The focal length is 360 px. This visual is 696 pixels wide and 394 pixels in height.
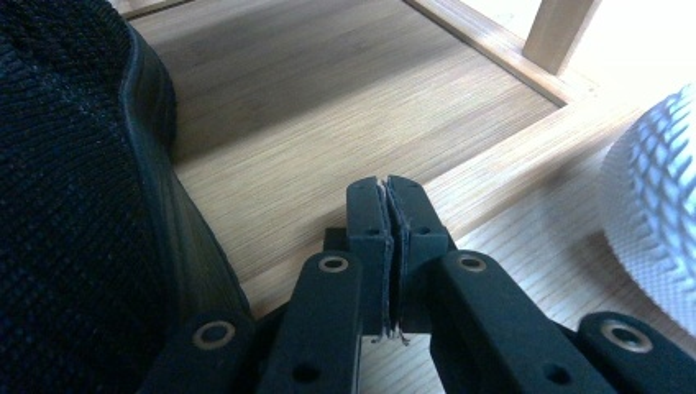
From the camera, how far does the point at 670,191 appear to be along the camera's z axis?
7.6 centimetres

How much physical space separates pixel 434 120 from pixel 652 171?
81 millimetres

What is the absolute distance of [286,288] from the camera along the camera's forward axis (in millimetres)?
108

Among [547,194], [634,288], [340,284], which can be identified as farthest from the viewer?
[547,194]

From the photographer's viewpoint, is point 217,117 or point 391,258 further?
point 217,117

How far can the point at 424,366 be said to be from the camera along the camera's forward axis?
3.92 inches

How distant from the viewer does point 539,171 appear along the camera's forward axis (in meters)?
0.128

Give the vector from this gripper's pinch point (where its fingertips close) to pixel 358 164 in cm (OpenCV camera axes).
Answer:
(-0.6, -2.0, 2.4)

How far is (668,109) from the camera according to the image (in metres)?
0.075

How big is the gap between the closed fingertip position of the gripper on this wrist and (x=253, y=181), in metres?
0.052

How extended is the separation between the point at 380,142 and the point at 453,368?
0.095 metres

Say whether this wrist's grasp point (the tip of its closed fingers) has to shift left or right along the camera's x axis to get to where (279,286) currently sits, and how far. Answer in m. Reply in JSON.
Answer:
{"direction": "left", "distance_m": 0.030}

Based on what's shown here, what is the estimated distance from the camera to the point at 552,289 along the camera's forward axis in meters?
0.111

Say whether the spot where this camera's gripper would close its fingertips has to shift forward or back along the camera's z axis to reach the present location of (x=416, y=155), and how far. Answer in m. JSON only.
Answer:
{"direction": "forward", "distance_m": 0.025}

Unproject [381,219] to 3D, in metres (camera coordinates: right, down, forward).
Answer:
(0.008, 0.005, 0.085)

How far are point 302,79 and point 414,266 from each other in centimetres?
12.1

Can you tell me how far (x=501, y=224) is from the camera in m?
0.124

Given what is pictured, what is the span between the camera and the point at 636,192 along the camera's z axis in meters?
0.081

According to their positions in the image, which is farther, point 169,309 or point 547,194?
point 547,194

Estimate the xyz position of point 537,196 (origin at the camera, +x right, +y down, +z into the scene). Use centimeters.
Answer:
(7.0, -0.1, 13.1)

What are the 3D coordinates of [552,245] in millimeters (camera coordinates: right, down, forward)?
(69, 16, 120)

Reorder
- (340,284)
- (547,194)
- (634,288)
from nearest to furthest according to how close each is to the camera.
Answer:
(340,284) < (634,288) < (547,194)

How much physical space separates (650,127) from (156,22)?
233 mm

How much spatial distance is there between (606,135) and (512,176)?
47 mm

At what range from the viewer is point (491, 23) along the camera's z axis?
17.9 cm

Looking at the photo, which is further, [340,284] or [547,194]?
[547,194]
